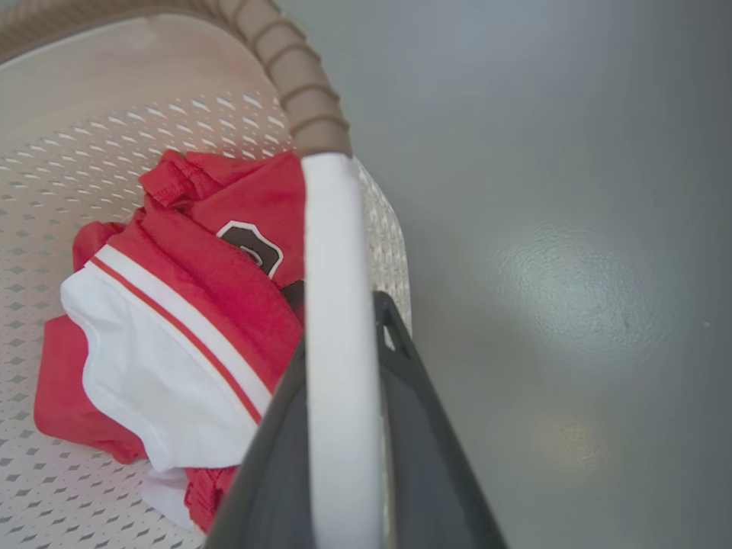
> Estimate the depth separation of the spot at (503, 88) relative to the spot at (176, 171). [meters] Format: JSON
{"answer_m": 0.036}
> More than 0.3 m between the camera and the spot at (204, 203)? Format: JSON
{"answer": false}
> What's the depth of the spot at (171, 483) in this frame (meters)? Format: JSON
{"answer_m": 0.182}
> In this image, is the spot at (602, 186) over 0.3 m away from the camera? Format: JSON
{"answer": false}
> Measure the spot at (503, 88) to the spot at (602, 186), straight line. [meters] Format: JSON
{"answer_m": 0.074}
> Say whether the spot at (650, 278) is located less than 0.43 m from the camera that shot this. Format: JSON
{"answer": true}
